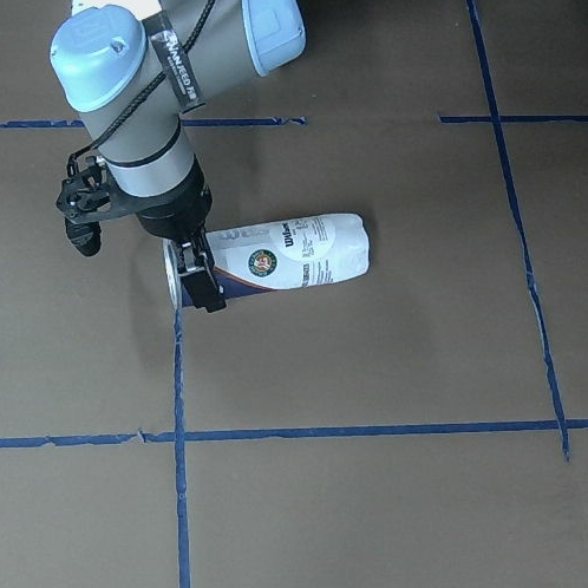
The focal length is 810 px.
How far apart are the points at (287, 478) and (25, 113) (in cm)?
54.3
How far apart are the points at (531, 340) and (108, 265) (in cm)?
47.6
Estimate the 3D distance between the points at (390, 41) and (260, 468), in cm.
60.1
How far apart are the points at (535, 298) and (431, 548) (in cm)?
31.5
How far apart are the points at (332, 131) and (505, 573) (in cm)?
54.6
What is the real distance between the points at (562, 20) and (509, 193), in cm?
29.9
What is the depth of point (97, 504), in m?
0.805
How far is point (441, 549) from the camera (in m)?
0.800
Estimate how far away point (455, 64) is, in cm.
105.6
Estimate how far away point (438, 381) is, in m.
0.873
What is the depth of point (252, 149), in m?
0.979
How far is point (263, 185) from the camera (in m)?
0.965
